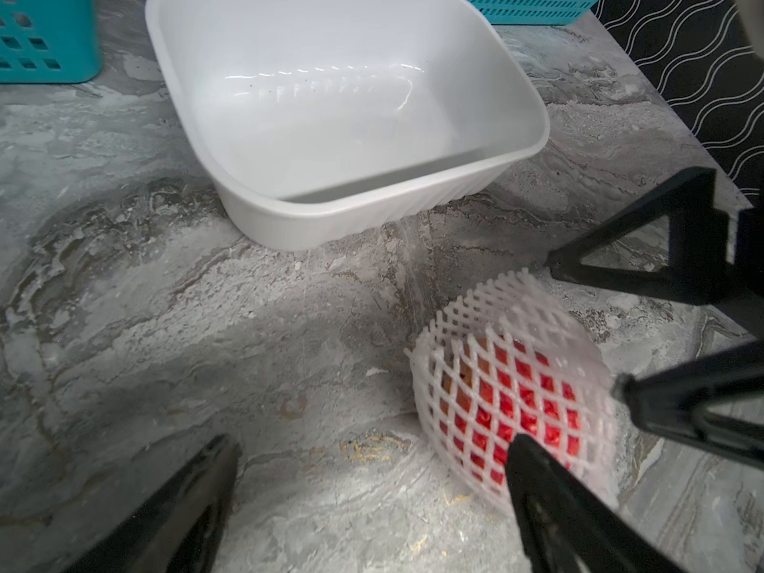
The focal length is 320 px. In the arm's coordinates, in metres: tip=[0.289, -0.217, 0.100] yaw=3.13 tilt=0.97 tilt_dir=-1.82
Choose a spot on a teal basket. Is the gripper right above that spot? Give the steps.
Teal basket: pixel (14, 45)
Where the gripper would land: (321, 452)
Offset right in the image ≈ -0.179 m
Offset up in the image ≈ 0.178 m
Image right, in the arm's axes = (cos(yaw), sin(yaw)) = (cos(3.13), sin(3.13)) = (-1.000, 0.012)
Image up, in the arm's axes = (-sin(yaw), cos(yaw)) = (-0.012, -1.000)
Move = offset right · image right + offset up · image up = -0.179 · (-1.000, 0.012) + 0.178 · (-0.012, -1.000) = (0.177, -0.180) m
Target = tip + move = (0.289, -0.217) + (0.177, -0.180) = (0.466, -0.397) m
Distance to move = √(0.177² + (-0.180)²) = 0.252 m
Lined up (within 0.02 m)? 0.252 ≥ 0.02, so no
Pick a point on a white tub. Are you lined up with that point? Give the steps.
White tub: pixel (358, 111)
Where the gripper would land: (321, 452)
Offset right in the image ≈ 0.012 m
Offset up in the image ≈ 0.230 m
Image right, in the arm's axes = (cos(yaw), sin(yaw)) = (cos(3.13), sin(3.13)) = (-1.000, 0.012)
Image up, in the arm's axes = (-sin(yaw), cos(yaw)) = (-0.012, -1.000)
Move = offset right · image right + offset up · image up = 0.012 · (-1.000, 0.012) + 0.230 · (-0.012, -1.000) = (-0.015, -0.230) m
Target = tip + move = (0.289, -0.217) + (-0.015, -0.230) = (0.274, -0.447) m
Distance to move = √((-0.015)² + (-0.230)²) = 0.230 m
Lined up (within 0.02 m)? 0.230 ≥ 0.02, so no
